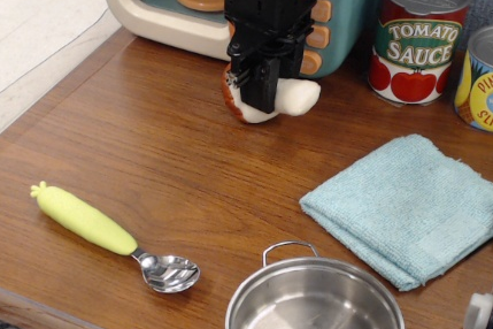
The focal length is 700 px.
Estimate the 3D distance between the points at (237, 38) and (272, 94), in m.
0.05
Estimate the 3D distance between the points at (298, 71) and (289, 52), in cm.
1.9
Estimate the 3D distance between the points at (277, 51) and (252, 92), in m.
0.04
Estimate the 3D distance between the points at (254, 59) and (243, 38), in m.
0.02
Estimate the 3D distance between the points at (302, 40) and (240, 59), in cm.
7.0
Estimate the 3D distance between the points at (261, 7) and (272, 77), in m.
0.05
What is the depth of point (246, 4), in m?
0.49
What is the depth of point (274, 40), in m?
0.49
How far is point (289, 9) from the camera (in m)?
0.48
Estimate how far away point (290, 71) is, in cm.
53.8
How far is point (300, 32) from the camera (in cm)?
52.2
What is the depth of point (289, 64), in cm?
53.5
